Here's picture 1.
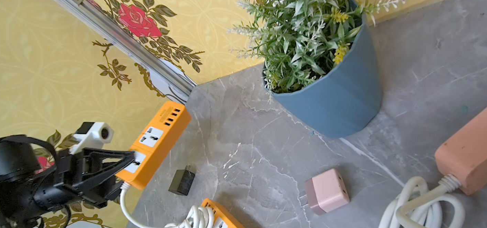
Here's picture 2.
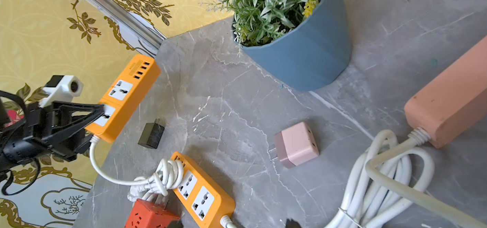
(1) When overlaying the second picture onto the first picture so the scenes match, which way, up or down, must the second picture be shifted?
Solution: Down.
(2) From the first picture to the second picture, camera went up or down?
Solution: Down.
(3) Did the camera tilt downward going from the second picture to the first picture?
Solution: No.
